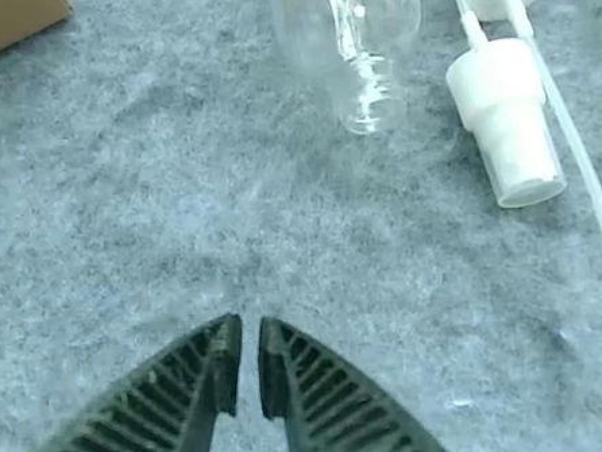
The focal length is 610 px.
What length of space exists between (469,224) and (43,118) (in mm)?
139

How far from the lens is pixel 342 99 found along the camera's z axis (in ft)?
0.605

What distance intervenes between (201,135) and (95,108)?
39mm

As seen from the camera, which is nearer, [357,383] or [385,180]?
[357,383]

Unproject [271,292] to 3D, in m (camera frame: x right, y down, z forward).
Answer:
(-0.008, 0.018, 0.165)

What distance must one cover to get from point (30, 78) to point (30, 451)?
12.1cm

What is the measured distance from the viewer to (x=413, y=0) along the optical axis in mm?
188

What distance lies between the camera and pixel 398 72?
18.5cm

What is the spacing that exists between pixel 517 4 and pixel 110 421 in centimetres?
15.4

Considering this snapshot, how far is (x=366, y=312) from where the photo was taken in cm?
16.0

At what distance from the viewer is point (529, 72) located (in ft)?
0.521

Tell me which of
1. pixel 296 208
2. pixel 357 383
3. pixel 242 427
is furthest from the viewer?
pixel 296 208

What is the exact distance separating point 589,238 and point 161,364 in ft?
0.370

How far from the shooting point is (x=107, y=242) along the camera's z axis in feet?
0.585

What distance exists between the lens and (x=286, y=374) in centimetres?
11.0

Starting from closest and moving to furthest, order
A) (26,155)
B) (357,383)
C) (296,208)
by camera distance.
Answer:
(357,383) → (296,208) → (26,155)

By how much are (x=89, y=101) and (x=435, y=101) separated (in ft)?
0.364

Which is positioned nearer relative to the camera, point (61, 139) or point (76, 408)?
point (76, 408)

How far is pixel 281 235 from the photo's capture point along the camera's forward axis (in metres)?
0.171

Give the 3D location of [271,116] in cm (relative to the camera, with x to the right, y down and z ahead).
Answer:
(-0.9, -3.4, 18.6)

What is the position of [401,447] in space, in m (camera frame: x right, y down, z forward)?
(0.015, 0.032, 0.090)

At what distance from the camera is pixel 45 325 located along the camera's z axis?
171 mm

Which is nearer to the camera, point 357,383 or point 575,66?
point 357,383
